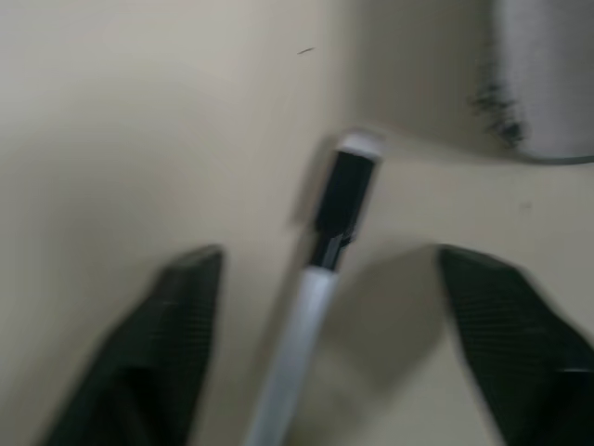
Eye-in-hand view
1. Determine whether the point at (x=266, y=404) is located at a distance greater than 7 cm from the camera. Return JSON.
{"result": true}
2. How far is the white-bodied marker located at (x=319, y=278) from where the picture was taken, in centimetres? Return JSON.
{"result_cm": 9.4}
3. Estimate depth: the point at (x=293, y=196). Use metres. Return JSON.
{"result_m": 0.107}
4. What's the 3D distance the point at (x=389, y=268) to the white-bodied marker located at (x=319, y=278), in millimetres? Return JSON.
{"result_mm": 22}
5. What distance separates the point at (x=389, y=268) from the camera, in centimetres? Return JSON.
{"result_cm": 10.3}
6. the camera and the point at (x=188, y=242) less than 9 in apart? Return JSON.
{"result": true}
